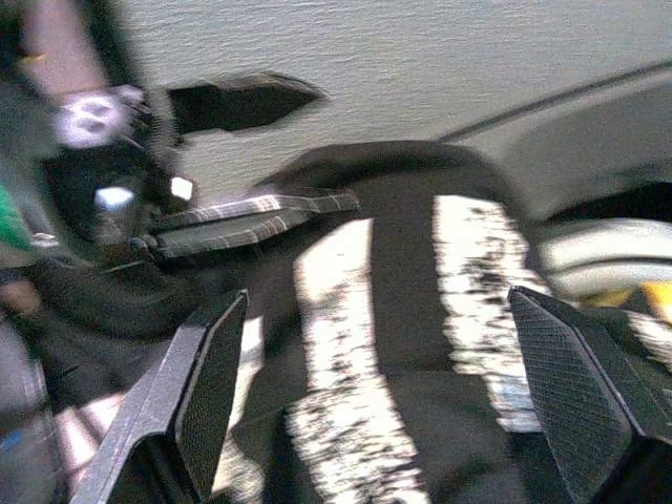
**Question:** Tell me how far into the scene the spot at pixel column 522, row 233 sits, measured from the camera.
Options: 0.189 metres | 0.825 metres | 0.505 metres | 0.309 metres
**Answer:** 0.189 metres

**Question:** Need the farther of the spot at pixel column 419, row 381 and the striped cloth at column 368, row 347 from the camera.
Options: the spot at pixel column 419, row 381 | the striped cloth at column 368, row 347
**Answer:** the striped cloth at column 368, row 347

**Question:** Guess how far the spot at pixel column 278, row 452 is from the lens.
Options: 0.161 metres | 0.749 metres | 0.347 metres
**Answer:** 0.161 metres

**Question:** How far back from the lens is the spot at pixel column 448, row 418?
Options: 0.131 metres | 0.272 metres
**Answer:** 0.131 metres

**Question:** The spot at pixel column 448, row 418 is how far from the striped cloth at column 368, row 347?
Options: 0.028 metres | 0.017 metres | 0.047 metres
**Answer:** 0.047 metres

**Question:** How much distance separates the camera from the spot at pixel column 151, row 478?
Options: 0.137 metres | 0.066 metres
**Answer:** 0.066 metres

